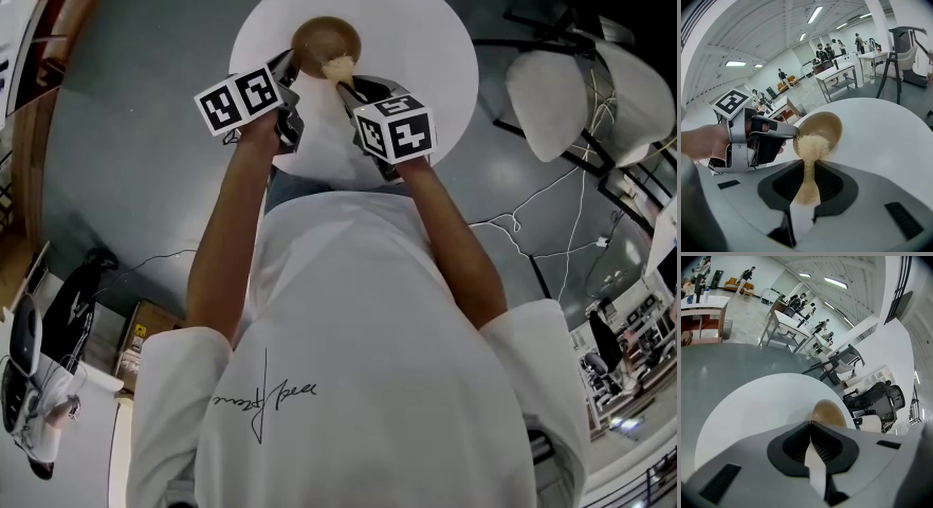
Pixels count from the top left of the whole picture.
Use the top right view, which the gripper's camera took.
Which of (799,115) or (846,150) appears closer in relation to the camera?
(846,150)

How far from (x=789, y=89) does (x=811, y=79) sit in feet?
6.07

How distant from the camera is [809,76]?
4864 mm

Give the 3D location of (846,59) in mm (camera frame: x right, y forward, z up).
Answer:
(1994, 2668, 3386)

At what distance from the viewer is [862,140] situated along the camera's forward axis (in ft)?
0.45

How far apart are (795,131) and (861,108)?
0.648 feet

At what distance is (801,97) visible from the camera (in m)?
3.01

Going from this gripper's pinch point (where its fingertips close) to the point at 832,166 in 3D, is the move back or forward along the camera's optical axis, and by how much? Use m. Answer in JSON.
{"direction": "back", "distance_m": 0.029}

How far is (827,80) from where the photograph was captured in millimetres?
1090

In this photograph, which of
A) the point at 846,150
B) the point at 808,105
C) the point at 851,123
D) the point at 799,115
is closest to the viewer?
the point at 846,150

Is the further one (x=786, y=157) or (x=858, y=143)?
(x=786, y=157)

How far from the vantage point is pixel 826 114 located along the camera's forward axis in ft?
0.54

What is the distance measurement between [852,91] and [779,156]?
1.59 m

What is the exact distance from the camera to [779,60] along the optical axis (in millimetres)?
4204

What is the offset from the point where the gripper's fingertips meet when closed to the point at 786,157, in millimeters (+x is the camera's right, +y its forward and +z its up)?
(-63, 118, -52)

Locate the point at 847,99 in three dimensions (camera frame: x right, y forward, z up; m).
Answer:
(0.144, 0.234, 0.096)

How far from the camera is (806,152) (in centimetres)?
10.7

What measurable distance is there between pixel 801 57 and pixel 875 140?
6.86m

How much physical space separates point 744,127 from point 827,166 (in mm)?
140

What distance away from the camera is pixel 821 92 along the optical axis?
2.46 meters

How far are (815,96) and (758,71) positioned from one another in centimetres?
530.2

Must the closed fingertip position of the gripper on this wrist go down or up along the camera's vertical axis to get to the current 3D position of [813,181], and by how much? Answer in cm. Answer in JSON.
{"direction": "down", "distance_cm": 3.5}

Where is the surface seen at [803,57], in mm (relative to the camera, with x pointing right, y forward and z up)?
(-308, 4472, 5273)

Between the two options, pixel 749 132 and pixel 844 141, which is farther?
pixel 844 141

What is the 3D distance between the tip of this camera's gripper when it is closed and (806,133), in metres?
0.09

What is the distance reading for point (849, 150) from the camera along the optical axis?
0.471 ft

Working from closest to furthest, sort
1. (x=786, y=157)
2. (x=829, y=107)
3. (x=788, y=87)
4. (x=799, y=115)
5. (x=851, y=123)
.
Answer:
(x=851, y=123)
(x=786, y=157)
(x=829, y=107)
(x=799, y=115)
(x=788, y=87)
